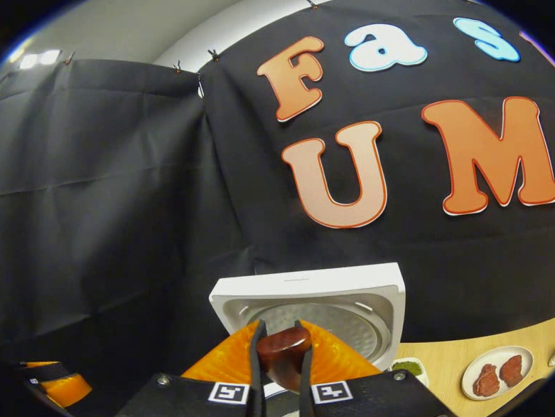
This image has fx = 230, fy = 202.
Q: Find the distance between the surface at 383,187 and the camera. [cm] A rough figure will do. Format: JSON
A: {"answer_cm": 54}
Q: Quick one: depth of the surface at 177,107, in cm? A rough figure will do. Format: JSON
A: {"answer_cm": 82}
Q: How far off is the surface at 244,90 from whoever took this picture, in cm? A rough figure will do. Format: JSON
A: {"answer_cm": 81}
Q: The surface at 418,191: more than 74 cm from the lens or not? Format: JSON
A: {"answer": false}
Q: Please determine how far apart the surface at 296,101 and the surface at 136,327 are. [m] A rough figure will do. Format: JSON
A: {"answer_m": 0.92}
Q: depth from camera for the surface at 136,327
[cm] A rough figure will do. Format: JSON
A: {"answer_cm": 48}
